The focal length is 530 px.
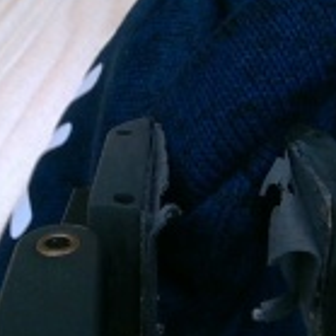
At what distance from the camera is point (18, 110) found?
0.718 ft

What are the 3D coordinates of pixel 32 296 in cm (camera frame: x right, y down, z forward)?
(-1.6, 1.5, 6.3)

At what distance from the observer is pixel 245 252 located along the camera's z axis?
0.327 ft

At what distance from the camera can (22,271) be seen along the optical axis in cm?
6.7

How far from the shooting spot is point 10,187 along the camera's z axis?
0.659 ft

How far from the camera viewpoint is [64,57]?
23.4 centimetres

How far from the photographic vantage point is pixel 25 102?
0.725 feet

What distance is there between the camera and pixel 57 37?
240 millimetres

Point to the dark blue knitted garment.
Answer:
(286, 44)

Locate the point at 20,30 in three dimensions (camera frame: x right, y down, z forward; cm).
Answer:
(-6.9, -6.5, 24.1)

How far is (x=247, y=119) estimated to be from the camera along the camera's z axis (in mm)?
97
